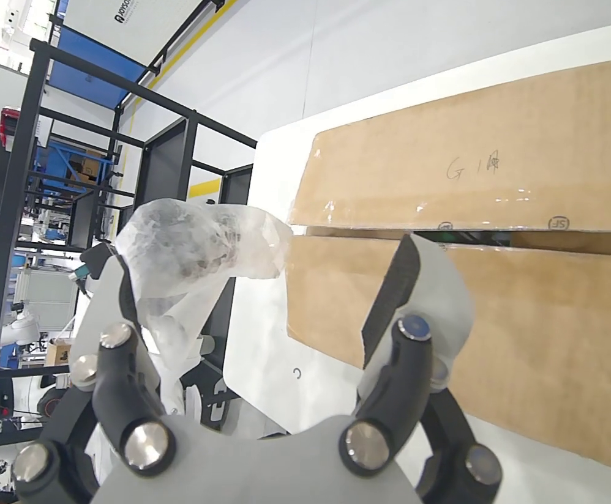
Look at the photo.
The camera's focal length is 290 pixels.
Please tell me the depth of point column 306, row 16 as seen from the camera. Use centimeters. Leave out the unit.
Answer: 158.9
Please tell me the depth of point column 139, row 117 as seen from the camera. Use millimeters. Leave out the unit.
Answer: 3341
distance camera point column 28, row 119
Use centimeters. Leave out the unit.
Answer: 48.3
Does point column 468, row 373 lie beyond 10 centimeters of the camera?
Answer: yes
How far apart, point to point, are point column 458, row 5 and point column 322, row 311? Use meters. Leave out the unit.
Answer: 1.314
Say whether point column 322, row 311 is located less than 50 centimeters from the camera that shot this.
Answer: yes
